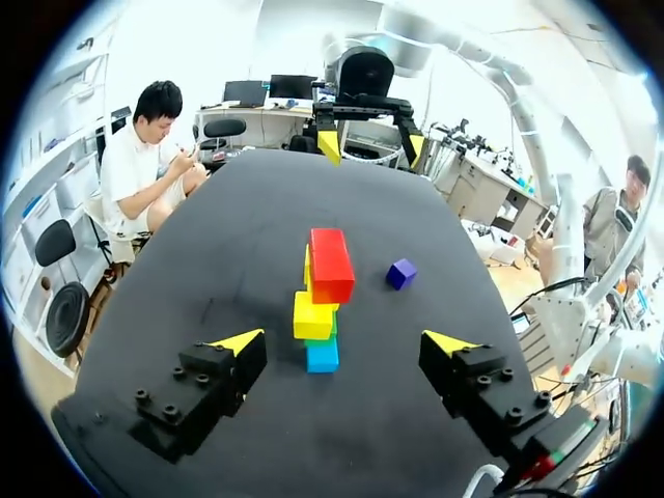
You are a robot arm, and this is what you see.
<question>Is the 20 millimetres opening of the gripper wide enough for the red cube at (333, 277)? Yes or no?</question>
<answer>No.</answer>
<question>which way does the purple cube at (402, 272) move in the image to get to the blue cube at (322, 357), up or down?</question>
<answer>Down.</answer>
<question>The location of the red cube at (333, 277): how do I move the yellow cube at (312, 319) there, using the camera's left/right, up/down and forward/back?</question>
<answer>Right by 17 millimetres, up by 34 millimetres and back by 7 millimetres.</answer>
